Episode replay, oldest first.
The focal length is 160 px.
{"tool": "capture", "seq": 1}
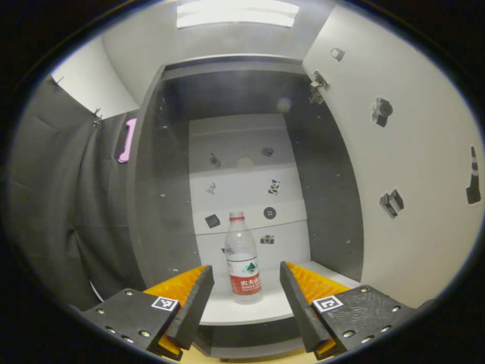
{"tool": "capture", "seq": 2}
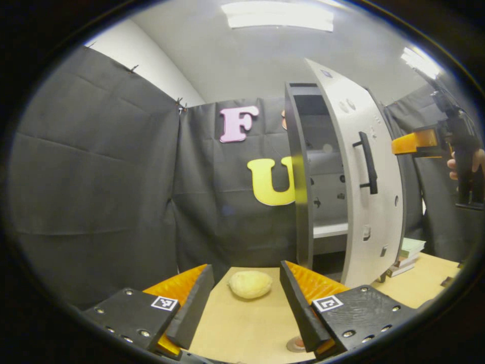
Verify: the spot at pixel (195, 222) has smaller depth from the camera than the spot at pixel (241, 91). Yes.
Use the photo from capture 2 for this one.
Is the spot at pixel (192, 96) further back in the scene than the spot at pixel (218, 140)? Yes.
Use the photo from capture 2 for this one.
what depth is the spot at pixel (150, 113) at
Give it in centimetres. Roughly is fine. 84 centimeters.
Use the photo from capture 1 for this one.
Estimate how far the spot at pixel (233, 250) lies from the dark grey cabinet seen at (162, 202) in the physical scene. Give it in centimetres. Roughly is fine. 18 centimeters or so.
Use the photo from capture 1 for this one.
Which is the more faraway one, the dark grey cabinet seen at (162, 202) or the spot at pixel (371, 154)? Probably the dark grey cabinet seen at (162, 202).
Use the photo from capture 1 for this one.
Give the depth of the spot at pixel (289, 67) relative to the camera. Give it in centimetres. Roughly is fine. Approximately 32 centimeters.
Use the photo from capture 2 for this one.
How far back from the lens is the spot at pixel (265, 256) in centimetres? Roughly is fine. 88 centimeters.
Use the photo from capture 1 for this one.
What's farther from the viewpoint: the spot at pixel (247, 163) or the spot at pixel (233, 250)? The spot at pixel (247, 163), I'd say.
